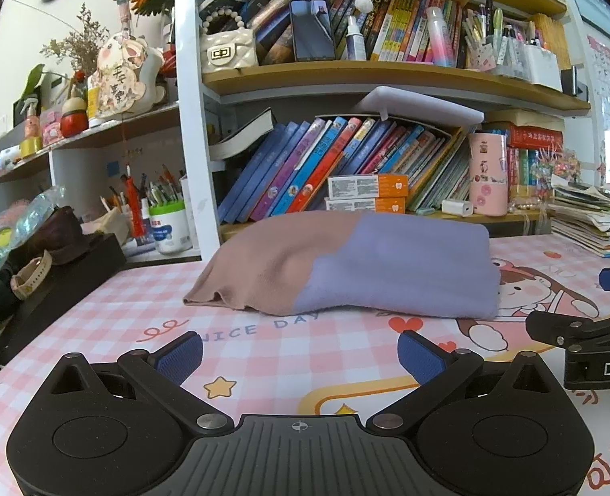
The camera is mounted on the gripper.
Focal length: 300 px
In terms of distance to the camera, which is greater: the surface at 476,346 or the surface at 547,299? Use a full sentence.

As for the surface at 476,346 and the surface at 547,299, the farther away is the surface at 547,299.

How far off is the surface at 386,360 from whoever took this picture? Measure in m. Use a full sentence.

The surface at 386,360 lies at roughly 0.226 metres from the camera.

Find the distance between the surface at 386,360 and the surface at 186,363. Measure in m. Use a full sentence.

The estimated distance from the surface at 186,363 to the surface at 386,360 is 0.168 metres.

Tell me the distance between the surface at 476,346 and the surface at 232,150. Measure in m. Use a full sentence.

The surface at 476,346 and the surface at 232,150 sit about 0.481 metres from each other.

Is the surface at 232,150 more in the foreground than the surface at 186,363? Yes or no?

No.

